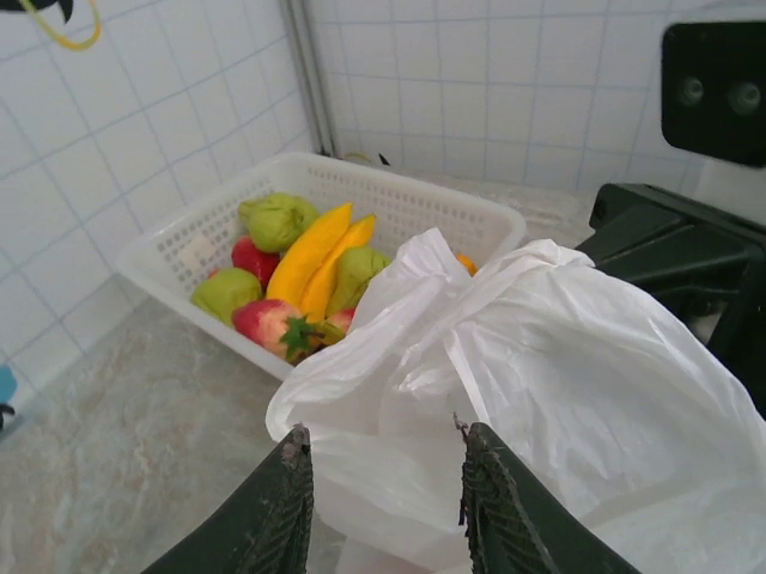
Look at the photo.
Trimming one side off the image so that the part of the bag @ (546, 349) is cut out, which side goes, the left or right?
right

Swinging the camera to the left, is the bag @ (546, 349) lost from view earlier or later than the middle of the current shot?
earlier

